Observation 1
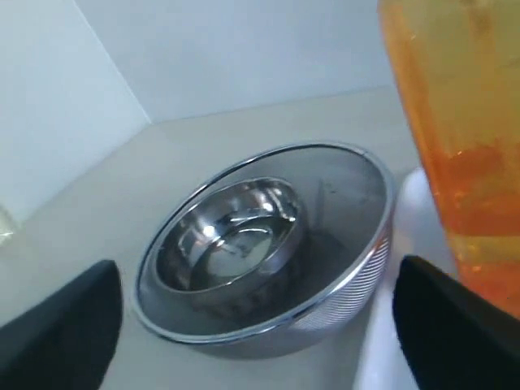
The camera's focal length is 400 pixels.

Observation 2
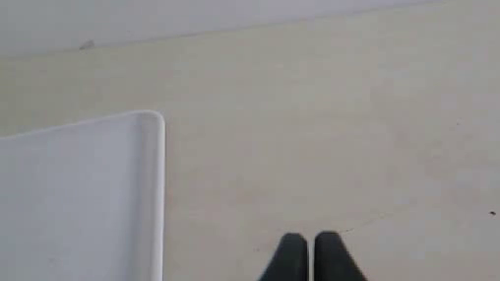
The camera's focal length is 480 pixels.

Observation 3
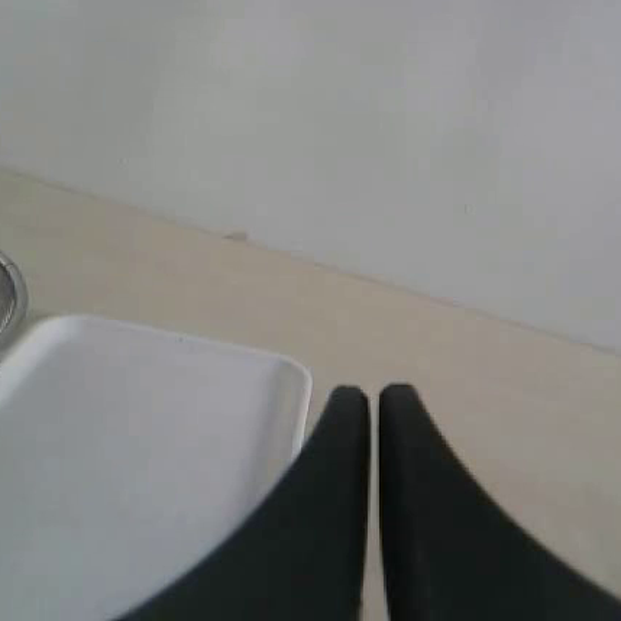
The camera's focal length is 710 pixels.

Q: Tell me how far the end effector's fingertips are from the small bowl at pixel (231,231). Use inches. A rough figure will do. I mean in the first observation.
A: ~10 inches.
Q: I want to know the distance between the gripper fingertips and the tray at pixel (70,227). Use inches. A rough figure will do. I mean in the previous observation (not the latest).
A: ~12 inches.
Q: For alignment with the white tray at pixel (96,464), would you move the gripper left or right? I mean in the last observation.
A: Left.
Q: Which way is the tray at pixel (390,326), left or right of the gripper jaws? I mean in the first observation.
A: Right.
